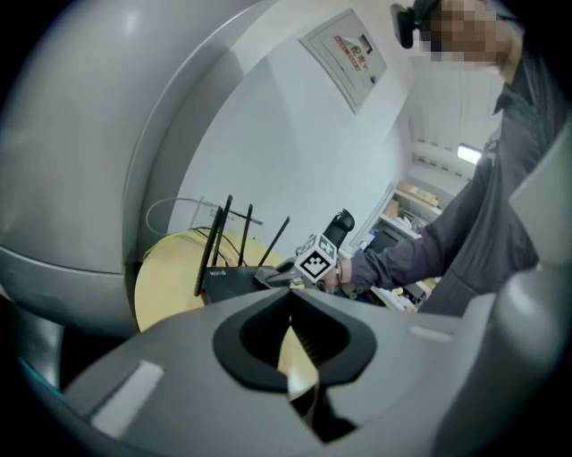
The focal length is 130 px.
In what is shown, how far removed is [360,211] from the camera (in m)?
1.516

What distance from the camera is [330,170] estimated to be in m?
0.698

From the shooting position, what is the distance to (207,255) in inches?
8.51

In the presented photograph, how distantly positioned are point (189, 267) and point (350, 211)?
1492 mm

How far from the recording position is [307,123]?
502 millimetres

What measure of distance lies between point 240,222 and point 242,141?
1.116 ft

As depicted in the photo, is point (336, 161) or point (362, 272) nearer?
point (362, 272)

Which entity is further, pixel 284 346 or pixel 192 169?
pixel 192 169

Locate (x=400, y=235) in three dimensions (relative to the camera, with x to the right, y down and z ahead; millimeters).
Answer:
(1730, 126, 1691)

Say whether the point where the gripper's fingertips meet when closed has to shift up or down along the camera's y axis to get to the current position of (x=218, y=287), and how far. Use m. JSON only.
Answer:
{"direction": "down", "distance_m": 0.079}

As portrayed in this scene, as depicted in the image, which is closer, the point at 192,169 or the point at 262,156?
the point at 192,169

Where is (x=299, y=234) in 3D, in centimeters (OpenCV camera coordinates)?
(8.3, 4.7, 85.5)

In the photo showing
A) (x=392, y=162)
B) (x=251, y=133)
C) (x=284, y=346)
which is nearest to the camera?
(x=284, y=346)

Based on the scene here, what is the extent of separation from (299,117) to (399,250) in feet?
1.960

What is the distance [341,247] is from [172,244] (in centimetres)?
170.5

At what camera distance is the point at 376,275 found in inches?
10.55

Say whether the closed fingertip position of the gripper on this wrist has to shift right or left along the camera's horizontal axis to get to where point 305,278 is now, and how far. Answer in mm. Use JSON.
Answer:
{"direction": "right", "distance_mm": 36}

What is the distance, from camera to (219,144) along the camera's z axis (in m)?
0.408

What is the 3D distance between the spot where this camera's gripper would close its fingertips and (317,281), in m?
0.227

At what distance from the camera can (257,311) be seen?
0.234ft

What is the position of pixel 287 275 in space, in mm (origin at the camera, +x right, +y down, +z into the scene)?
(1, 123, 330)

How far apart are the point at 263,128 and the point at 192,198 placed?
383mm

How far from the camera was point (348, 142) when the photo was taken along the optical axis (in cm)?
64.8

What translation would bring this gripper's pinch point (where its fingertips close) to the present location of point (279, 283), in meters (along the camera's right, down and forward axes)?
(-0.028, 0.095, 0.228)

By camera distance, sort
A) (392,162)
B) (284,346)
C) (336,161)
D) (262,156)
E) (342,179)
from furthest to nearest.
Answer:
(392,162) → (342,179) → (336,161) → (262,156) → (284,346)

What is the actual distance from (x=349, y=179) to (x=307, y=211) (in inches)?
13.92

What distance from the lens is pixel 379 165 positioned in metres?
1.252
